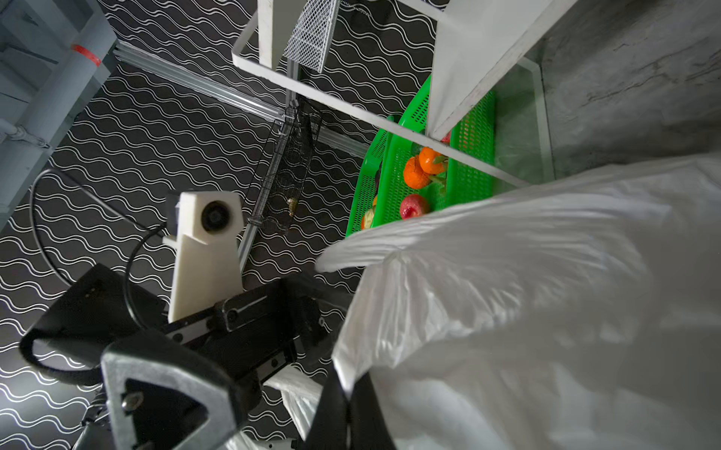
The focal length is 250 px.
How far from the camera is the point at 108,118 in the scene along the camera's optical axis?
0.735m

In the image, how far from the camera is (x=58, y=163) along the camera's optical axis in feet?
2.212

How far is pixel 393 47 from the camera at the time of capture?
567 mm

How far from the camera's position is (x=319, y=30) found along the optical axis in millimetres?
416

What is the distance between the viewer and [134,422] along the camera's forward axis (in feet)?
0.375

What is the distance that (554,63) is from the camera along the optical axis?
0.334 metres

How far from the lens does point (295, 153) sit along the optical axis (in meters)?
0.868

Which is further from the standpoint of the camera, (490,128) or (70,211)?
(70,211)

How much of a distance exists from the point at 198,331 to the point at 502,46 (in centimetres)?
27.4

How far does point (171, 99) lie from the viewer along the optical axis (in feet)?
2.620

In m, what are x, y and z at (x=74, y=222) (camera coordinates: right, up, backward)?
(-0.711, -0.011, -0.656)

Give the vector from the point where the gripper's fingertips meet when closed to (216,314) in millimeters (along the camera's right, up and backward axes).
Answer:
(-87, -11, -76)

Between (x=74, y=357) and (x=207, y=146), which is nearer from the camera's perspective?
(x=74, y=357)

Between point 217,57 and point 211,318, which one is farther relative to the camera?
point 217,57

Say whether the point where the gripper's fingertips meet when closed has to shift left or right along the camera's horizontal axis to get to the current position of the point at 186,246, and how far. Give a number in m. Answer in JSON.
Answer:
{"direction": "left", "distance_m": 0.101}

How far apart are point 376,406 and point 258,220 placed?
2.486 ft

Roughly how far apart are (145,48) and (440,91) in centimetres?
93.5

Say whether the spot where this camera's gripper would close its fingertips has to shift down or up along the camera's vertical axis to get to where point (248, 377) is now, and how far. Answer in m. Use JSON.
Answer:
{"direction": "down", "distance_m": 0.050}

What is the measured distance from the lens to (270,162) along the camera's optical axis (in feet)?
2.744

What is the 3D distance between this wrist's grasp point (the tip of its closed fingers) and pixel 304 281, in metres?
0.102

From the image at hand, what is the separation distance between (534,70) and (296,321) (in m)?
0.448

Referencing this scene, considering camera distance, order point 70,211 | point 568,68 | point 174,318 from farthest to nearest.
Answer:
point 70,211 > point 568,68 > point 174,318

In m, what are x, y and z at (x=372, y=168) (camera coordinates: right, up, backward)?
(0.088, 0.167, -0.899)

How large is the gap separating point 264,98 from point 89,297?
0.782 metres

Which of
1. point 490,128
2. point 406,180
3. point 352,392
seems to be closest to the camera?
point 352,392

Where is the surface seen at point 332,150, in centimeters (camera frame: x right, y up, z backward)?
(-5.6, 22.9, -91.5)

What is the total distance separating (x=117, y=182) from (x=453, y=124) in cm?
87.6
